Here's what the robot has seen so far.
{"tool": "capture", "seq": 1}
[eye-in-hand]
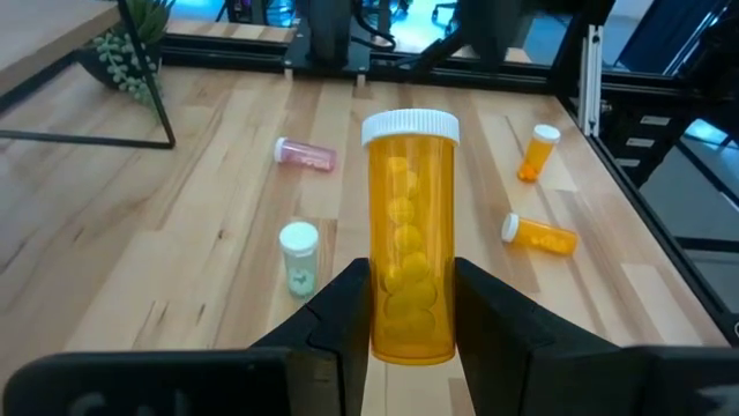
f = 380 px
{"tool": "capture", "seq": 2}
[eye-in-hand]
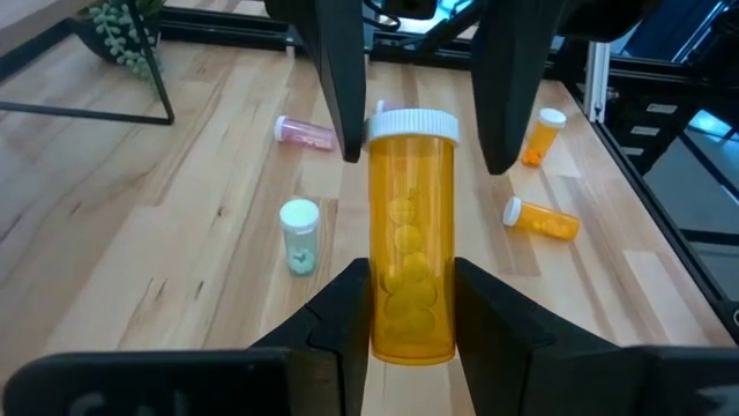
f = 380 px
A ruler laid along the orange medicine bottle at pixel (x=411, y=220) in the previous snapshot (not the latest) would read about 62 mm.
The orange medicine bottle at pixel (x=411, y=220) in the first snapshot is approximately 22 mm in width.
